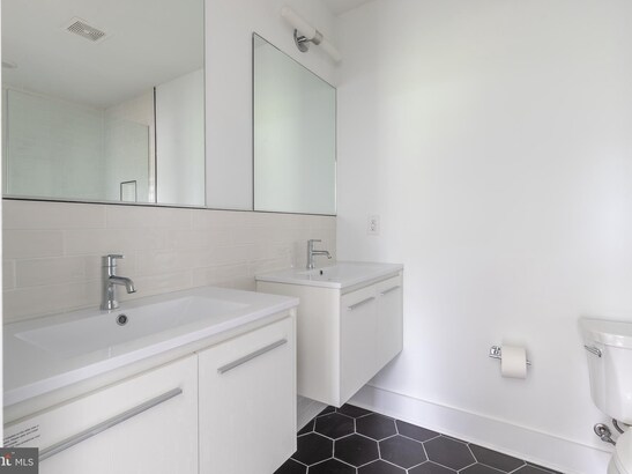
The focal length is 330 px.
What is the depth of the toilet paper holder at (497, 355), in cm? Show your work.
Edge pixels: (488, 353), (531, 362)
Real size: about 23.5 cm
Size in the image = sqrt((531 - 488)^2 + (362 - 353)^2) = 44 px
Depth = focal length * real size / size in the image = 330 * 23.5 / 44 = 176.2 cm
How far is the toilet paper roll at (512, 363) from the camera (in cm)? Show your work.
Edge pixels: (514, 345), (514, 378)
Real size: about 16.3 cm
Size in the image = 378 - 345 = 33 px
Depth = focal length * real size / size in the image = 330 * 16.3 / 33 = 163.0 cm
